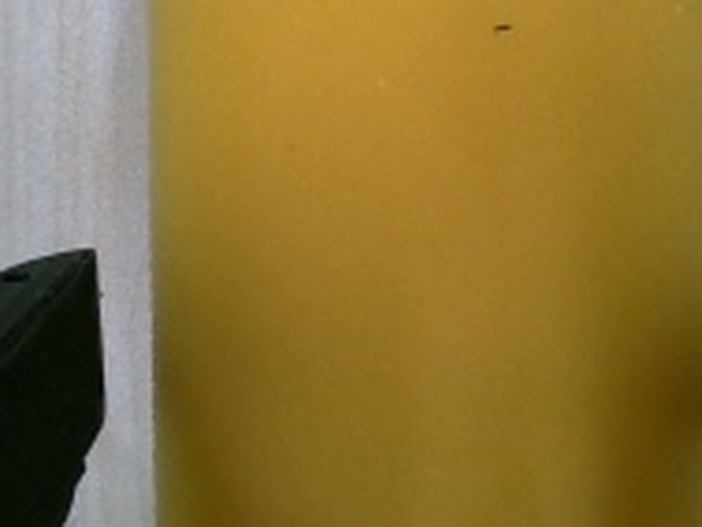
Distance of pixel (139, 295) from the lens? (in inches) 5.0 inches
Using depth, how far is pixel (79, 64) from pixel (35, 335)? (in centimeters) 6.8 centimeters
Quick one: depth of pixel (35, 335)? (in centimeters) 7.8 centimeters
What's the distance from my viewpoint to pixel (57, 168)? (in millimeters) 133 millimeters
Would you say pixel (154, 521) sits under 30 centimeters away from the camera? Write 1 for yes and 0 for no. 1
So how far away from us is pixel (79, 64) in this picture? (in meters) 0.131 meters
